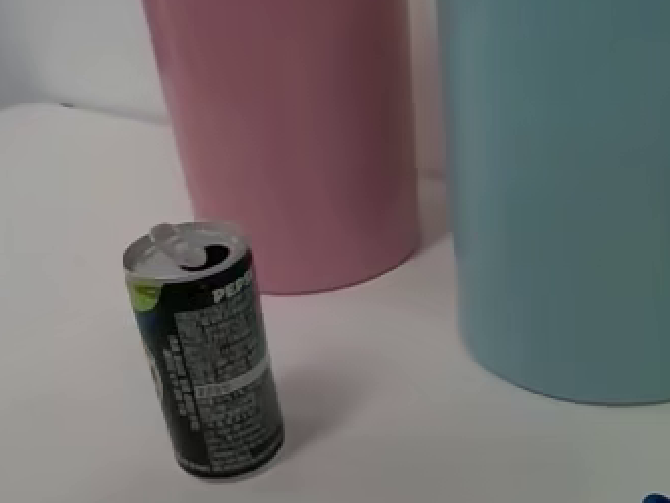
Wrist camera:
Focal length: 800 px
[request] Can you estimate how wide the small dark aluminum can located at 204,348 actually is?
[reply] Approx. 5.0cm
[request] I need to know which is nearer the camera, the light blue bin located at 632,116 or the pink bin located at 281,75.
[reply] The light blue bin
